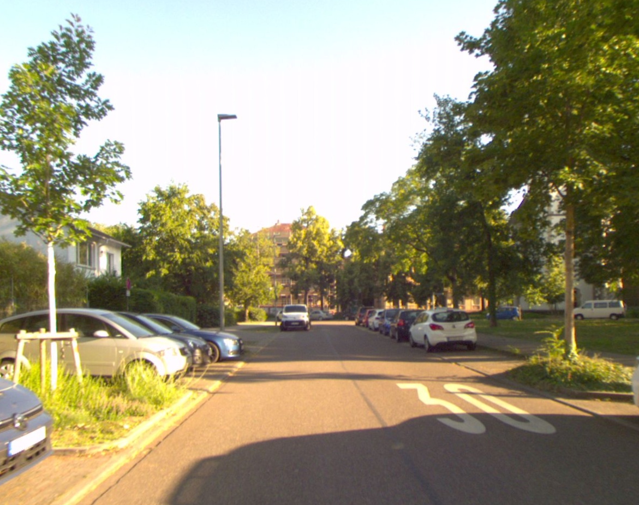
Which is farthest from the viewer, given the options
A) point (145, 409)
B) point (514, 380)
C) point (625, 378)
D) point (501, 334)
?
point (501, 334)

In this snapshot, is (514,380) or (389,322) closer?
(514,380)

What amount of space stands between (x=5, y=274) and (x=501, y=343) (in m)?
16.7

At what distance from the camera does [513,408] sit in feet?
25.7

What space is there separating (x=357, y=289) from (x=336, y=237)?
1415cm

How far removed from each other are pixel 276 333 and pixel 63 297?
14883mm

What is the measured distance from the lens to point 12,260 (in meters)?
13.9

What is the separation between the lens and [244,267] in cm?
5425

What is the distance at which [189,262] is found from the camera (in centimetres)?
4112

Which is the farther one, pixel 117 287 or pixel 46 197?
pixel 117 287

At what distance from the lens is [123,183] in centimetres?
730

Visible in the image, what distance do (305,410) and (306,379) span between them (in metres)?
3.52

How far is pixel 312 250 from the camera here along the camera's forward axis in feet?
248

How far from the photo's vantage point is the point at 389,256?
231 ft

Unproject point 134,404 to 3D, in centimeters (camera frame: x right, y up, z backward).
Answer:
(-270, -223, -707)

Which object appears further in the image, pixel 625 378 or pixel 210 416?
pixel 625 378

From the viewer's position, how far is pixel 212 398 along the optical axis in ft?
30.5

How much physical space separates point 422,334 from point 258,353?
19.8 feet

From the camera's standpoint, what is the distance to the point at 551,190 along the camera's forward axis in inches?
364

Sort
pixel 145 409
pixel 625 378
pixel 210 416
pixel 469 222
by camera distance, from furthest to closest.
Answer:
pixel 469 222
pixel 625 378
pixel 210 416
pixel 145 409

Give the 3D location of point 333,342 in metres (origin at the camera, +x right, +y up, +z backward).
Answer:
(0.63, -4.05, -21.90)

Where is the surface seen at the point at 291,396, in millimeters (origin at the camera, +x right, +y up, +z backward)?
(-527, -2761, -9302)

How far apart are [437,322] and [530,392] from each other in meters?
7.40
